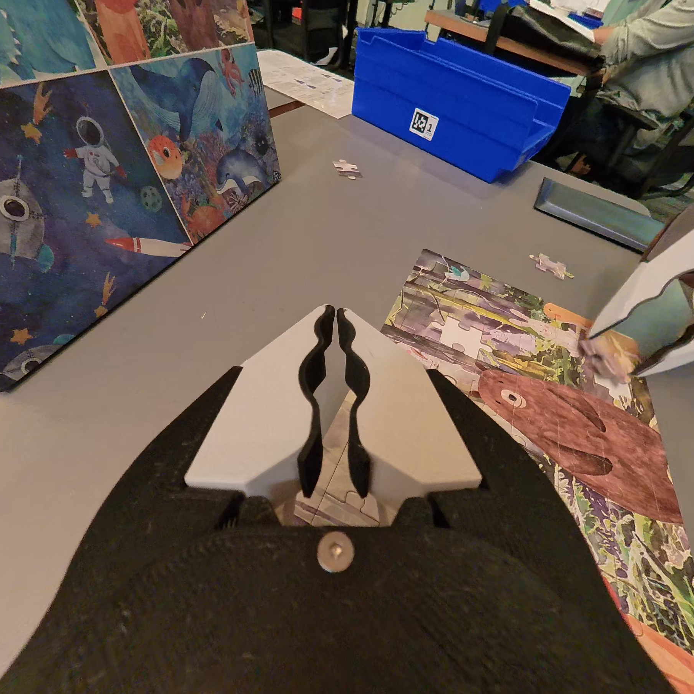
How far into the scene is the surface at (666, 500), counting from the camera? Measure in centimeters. 20.2 centimeters
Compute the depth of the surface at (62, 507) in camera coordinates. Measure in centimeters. 13.7 centimeters
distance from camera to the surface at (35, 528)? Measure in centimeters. 13.1 centimeters
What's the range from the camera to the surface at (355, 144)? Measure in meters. 0.445 meters
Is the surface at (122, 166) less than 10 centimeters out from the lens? nope
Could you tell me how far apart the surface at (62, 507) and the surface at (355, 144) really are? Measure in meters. 0.499 meters
